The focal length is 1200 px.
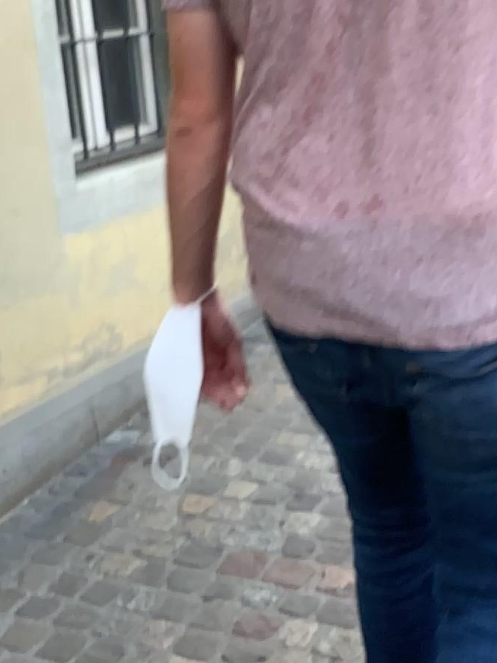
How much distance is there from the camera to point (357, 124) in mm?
1344

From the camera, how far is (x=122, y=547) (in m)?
2.89

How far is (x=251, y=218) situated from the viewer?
145 cm

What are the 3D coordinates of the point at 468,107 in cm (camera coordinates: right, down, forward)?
(24, -25, 133)

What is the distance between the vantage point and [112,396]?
351 centimetres

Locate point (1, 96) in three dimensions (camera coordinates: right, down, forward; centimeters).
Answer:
(-64, -61, 305)

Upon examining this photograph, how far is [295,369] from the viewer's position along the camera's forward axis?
5.03 feet

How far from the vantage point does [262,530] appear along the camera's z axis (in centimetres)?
289

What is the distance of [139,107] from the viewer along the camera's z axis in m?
3.93

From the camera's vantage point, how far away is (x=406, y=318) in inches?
54.2

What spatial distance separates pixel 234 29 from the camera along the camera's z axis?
140 cm

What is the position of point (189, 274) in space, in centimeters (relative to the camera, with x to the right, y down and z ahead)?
(-8, -8, 164)
